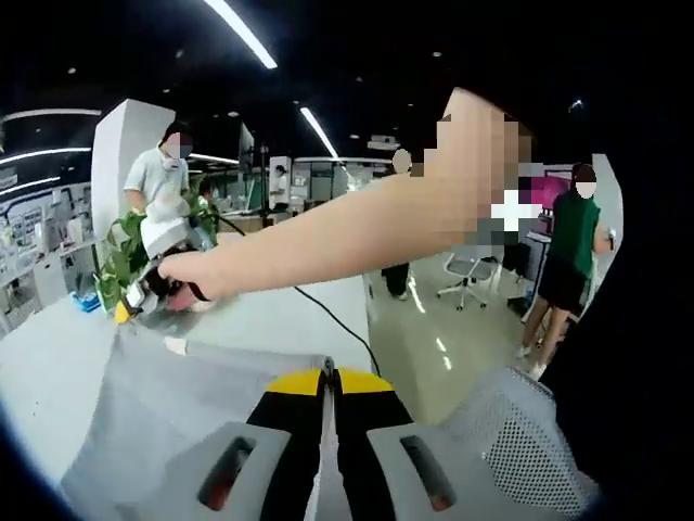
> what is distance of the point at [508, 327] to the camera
1.73 m
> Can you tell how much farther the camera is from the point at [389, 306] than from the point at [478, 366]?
0.92 m
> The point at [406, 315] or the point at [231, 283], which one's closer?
the point at [231, 283]
